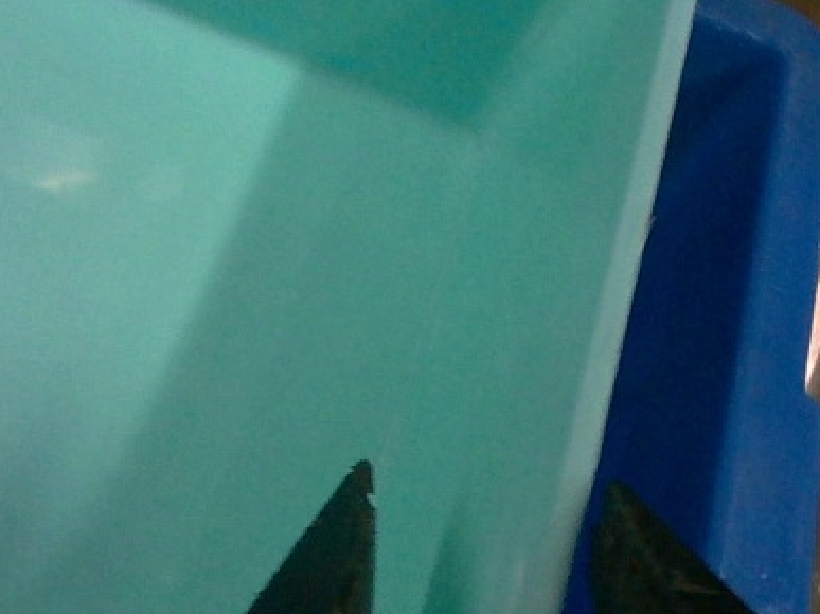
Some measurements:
<question>If the turquoise tub at column 187, row 142 were pushed directly away from the centre of the photo, which way would it move in the image, left or right?</question>
<answer>left</answer>
<question>Which way should the turquoise tub at column 187, row 142 be pushed to move it toward the middle of the photo, right or left?</question>
<answer>right</answer>
